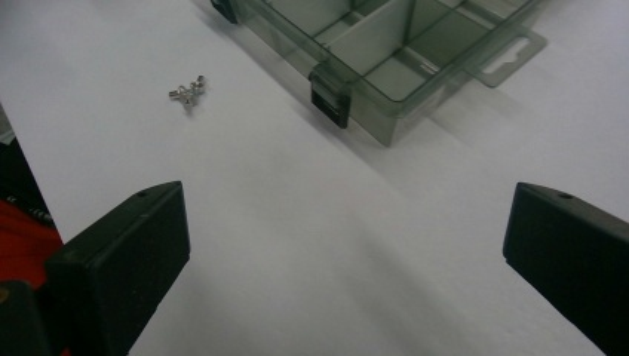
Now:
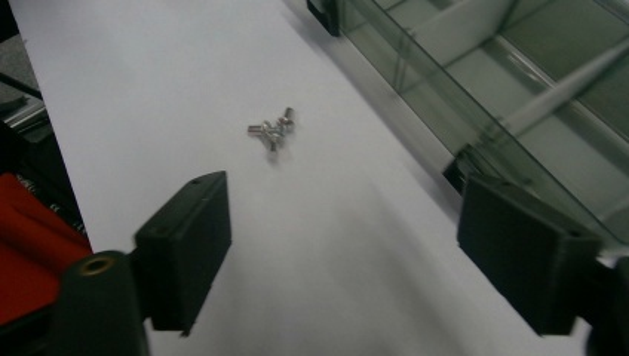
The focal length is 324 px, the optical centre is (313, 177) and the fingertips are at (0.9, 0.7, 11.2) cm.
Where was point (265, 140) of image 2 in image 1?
[182, 100]
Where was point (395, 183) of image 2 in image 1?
[281, 116]
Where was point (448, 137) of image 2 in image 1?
[304, 69]
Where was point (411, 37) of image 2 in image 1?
[269, 5]
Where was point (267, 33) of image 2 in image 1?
[184, 28]
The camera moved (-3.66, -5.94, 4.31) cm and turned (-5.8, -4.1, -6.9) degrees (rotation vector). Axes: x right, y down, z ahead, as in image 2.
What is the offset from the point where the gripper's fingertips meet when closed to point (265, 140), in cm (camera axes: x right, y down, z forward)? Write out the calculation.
In image 1: (182, 100)
Lens distortion: small
Without the rotation = (182, 100) rotated by (5.8, 4.1, 6.9) degrees = (217, 53)
Parallax in y = 53 - 140 = -87 px
Pixels from centre = 53 - 177 = -124 px
Depth = (focal length · move down - pixels from centre · move ahead) / parallax = (324 · (-5.94) - (-124) · 4.31) / (-87) = (-1924.56 - (-534.44)) / (-87) = -1390.12 / (-87) = 16.0 cm
Right of the camera = (x - centre x) · depth / focal length = (265 - 313) · 16.0 / 324 = -2.4 cm
Down from the camera = (y - centre y) · depth / focal length = (140 - 177) · 16.0 / 324 = -1.8 cm
From the fingertips = (right, down, depth) - fingertips = (-2.4, -1.8, 16.0) - (0.9, 0.7, 11.2) = (-3.3, -2.5, 4.8) cm
Between the fingers? no
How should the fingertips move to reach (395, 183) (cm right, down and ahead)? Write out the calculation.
In image 1: (281, 116)
Lens distortion: small
Without the rotation = (281, 116) rotated by (5.8, 4.1, 6.9) degrees = (313, 80)
Parallax in y = 80 - 183 = -103 px
Pixels from centre = 80 - 177 = -97 px
Depth = (focal length · move down - pixels from centre · move ahead) / parallax = (324 · (-5.94) - (-97) · 4.31) / (-103) = (-1924.56 - (-418.07)) / (-103) = -1506.49 / (-103) = 14.6 cm
Right of the camera = (x - centre x) · depth / focal length = (395 - 313) · 14.6 / 324 = 3.7 cm
Down from the camera = (y - centre y) · depth / focal length = (183 - 177) · 14.6 / 324 = 0.3 cm
From the fingertips = (right, down, depth) - fingertips = (3.7, 0.3, 14.6) - (0.9, 0.7, 11.2) = (2.8, -0.4, 3.4) cm
Between the fingers? no
